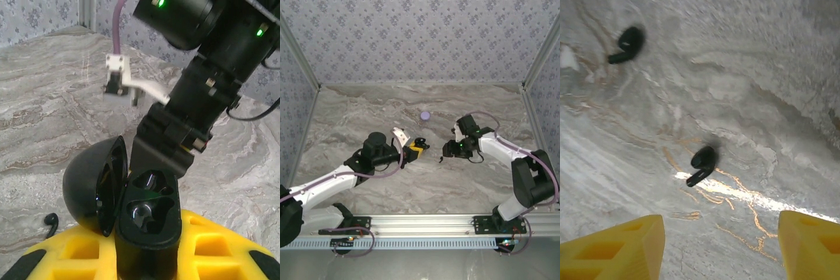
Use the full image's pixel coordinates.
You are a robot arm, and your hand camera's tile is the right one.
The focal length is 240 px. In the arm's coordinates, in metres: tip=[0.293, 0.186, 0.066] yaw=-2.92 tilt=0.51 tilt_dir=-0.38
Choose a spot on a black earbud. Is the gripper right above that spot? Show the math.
Black earbud: pixel (702, 163)
Spot straight below the gripper: (757, 180)
Error right in the picture ≈ -0.028 m
Error up in the picture ≈ 0.011 m
Picture right, in the arm's axes = (cos(yaw), sin(yaw)) = (cos(-2.92), sin(-2.92)) = (-0.976, -0.220)
Picture up, in the arm's axes = (-sin(yaw), cos(yaw)) = (0.220, -0.976)
Move = error right × picture right + error up × picture up = -0.028 × (-0.976, -0.220) + 0.011 × (0.220, -0.976) = (0.030, -0.005) m
New position = tip + move = (0.293, 0.186) + (0.030, -0.005) = (0.323, 0.181) m
Distance to move = √(0.030² + (-0.005)²) = 0.030 m
Lined up (within 0.02 m)? 0.030 ≥ 0.02, so no
